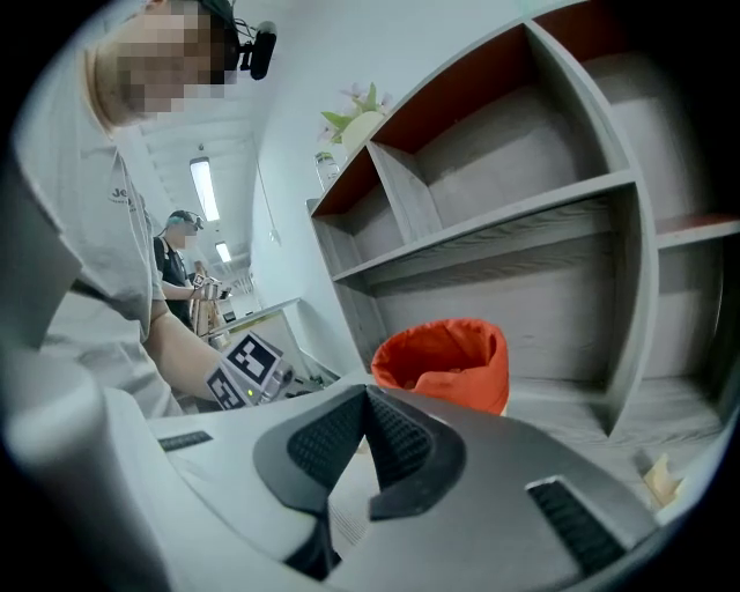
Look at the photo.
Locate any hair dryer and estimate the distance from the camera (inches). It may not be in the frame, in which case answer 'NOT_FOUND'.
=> NOT_FOUND
What is the distance between the camera and the container at <445, 362> (inches)? Reply in plain English. It may not be in the frame, in which case answer 'NOT_FOUND'.
=> The container at <445, 362> sits 12.0 inches from the camera.
